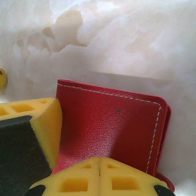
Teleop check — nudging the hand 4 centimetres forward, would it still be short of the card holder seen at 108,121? no
